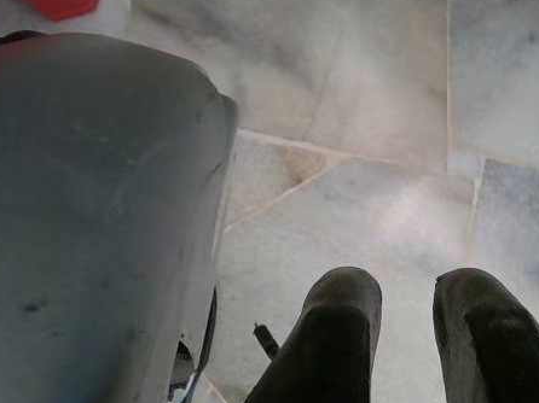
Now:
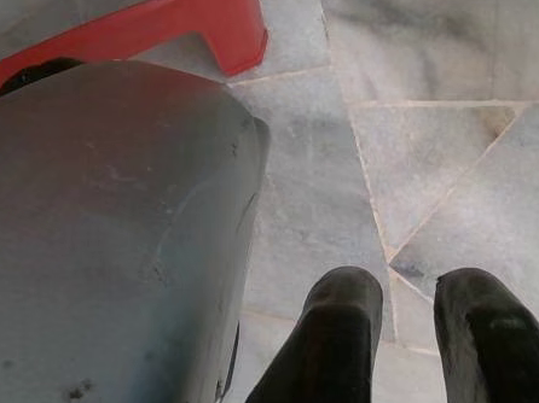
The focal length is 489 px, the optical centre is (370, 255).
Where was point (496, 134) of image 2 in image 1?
[299, 180]
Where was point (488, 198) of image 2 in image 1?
[275, 247]
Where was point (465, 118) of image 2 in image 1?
[267, 155]
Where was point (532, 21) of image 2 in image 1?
[374, 69]
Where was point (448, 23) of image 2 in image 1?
[276, 50]
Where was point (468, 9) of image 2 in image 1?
[303, 39]
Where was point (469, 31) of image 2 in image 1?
[298, 64]
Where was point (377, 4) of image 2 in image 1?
[198, 11]
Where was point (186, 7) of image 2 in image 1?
out of view
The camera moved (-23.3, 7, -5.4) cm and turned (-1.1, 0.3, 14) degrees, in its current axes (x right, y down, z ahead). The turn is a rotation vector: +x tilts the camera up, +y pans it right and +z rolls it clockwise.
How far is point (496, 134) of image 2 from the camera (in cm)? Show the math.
Match in image 1: (299, 180)
Lens distortion: small
Corrected for the turn = (299, 180) rotated by (1.1, -0.3, -14) degrees = (279, 190)
Parallax in x = 279 - 496 = -217 px
Pixels from centre = 279 - 370 = -91 px
Depth = (focal length · move right - pixels from centre · move ahead) / parallax = (489 · (-23.3) - (-91) · (-5.4)) / (-217) = (-11393.7 - 491.4) / (-217) = -11885.1 / (-217) = 54.8 cm
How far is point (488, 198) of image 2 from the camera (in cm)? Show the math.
Match in image 1: (275, 247)
Lens distortion: small
Corrected for the turn = (275, 247) rotated by (1.1, -0.3, -14) degrees = (272, 261)
Parallax in x = 272 - 488 = -216 px
Pixels from centre = 272 - 370 = -98 px
Depth = (focal length · move right - pixels from centre · move ahead) / parallax = (489 · (-23.3) - (-98) · (-5.4)) / (-216) = (-11393.7 - 529.2) / (-216) = -11922.9 / (-216) = 55.2 cm
